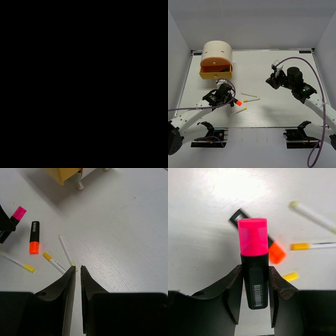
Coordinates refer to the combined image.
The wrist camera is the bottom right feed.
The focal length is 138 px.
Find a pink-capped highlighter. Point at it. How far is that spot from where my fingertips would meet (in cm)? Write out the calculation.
Where the fingertips would meet: at (255, 268), depth ≈ 14.9 cm
Pink-capped highlighter: at (253, 255), depth ≈ 12.9 cm
Forward = object depth − fingertip depth = 12.9 − 14.9 = -2.0 cm
Right of the fingertips ≈ -0.1 cm
Down from the fingertips ≈ -1.5 cm
Total distance = √(forward² + right² + down²) = √((-2.0)² + (-0.1)² + (-1.5)²) = 2.5 cm
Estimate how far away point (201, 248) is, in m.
0.20
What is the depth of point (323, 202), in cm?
23.2
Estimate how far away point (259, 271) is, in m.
0.14
